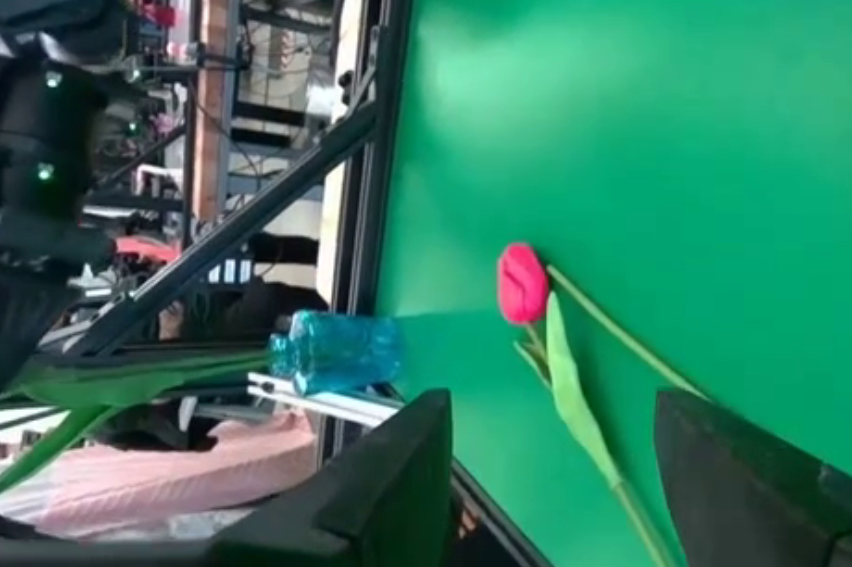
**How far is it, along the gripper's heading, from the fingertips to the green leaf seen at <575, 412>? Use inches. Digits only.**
6.5

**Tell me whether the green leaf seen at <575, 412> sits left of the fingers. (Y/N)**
N.

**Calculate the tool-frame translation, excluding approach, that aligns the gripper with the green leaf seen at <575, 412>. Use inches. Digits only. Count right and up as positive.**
(0.9, -3.9)

